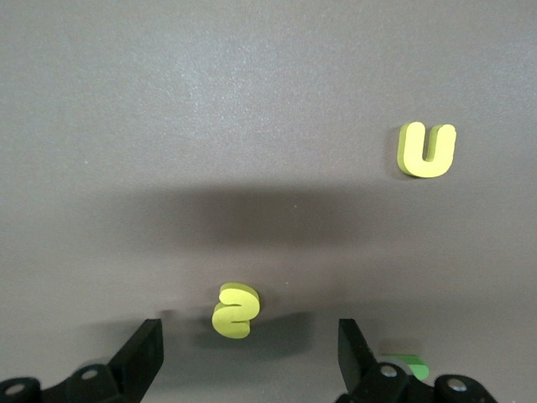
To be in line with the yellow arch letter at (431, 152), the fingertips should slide 0.084 metres to the right.
